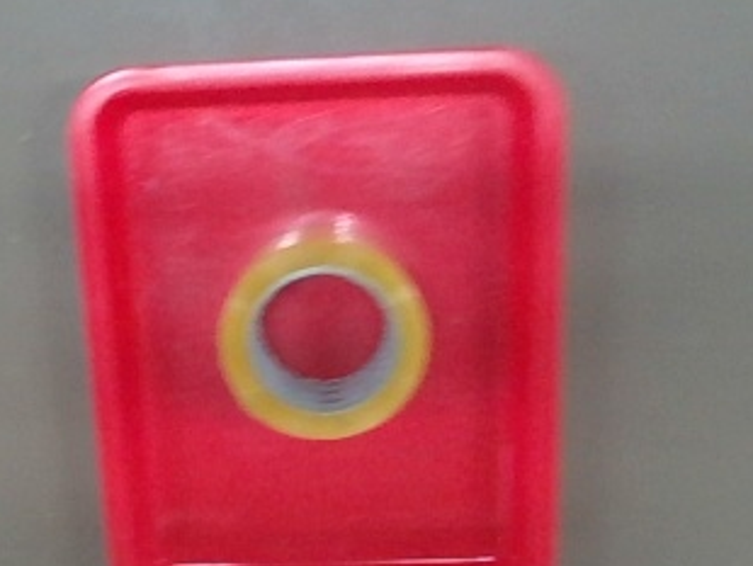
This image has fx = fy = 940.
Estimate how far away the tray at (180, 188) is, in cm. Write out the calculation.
Physical size ≈ 26.5 cm
Opposite edges: (91, 353), (562, 330)
Size in the image = √((562 - 91)² + (353 - 330)²) = 472 px
Distance = focal length · physical size / size in the image = 940 · 26.5 / 472 = 52.8 cm
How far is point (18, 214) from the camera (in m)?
0.551
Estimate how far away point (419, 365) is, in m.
0.510
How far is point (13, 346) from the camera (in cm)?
57.0
